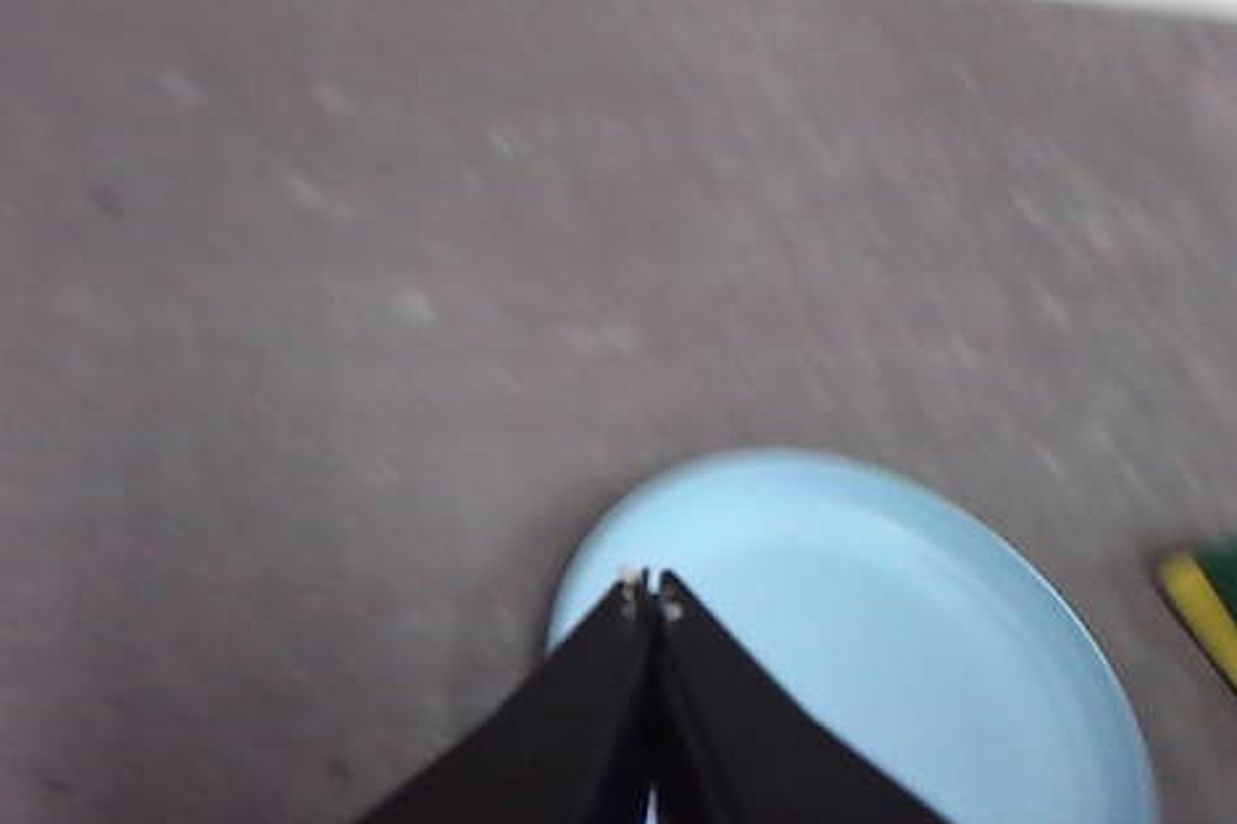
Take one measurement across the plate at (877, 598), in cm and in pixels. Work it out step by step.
Actual size ≈ 20.1 cm
Edge pixels: (610, 511), (1147, 749)
Apparent size = √((1147 − 610)² + (749 − 511)²) = 587 px
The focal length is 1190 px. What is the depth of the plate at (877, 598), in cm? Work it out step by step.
Distance = focal length × actual size ÷ apparent size = 1190 × 20.1 ÷ 587 = 40.7 cm
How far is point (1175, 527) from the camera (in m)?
0.524
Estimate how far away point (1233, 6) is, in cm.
91.2
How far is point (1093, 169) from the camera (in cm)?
71.8
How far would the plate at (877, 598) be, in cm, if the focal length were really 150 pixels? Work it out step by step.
Distance = focal length × actual size ÷ apparent size = 150 × 20.1 ÷ 587 = 5.1 cm
